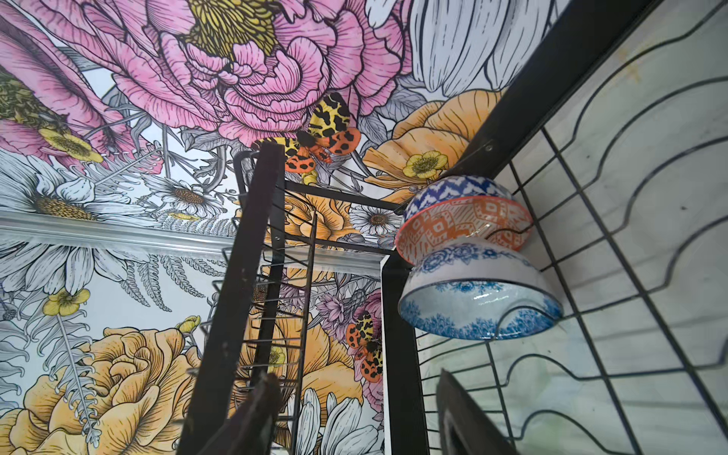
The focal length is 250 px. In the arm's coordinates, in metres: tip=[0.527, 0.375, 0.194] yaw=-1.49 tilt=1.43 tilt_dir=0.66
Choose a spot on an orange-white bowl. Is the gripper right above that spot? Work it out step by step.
Orange-white bowl: pixel (461, 228)
Where the gripper would land: (672, 389)
Offset right in the image: about -0.042 m
Offset up in the image: about 0.103 m
Image right, in the arm's axes = (cos(yaw), sin(yaw)) = (cos(-1.49), sin(-1.49)) = (0.081, -0.997)
Image up, in the arm's axes = (-sin(yaw), cos(yaw)) = (0.997, 0.081)
Move = offset right * image right + offset up * image up = -0.042 * (0.081, -0.997) + 0.103 * (0.997, 0.081) = (0.099, 0.050) m
New position = tip + move = (0.527, 0.375) + (0.099, 0.050) = (0.626, 0.425) m
Distance to move = sqrt(0.099^2 + 0.050^2) = 0.111 m
Lined up (within 0.02 m)? 0.111 >= 0.02, so no
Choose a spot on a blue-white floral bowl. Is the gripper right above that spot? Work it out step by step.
Blue-white floral bowl: pixel (480, 300)
Where the gripper would land: (672, 389)
Offset right in the image: about -0.115 m
Offset up in the image: about 0.076 m
Image right, in the arm's axes = (cos(yaw), sin(yaw)) = (cos(-1.49), sin(-1.49)) = (0.081, -0.997)
Image up, in the arm's axes = (-sin(yaw), cos(yaw)) = (0.997, 0.081)
Move = offset right * image right + offset up * image up = -0.115 * (0.081, -0.997) + 0.076 * (0.997, 0.081) = (0.066, 0.121) m
New position = tip + move = (0.527, 0.375) + (0.066, 0.121) = (0.593, 0.496) m
Distance to move = sqrt(0.066^2 + 0.121^2) = 0.138 m
Lined up (within 0.02 m)? 0.138 >= 0.02, so no
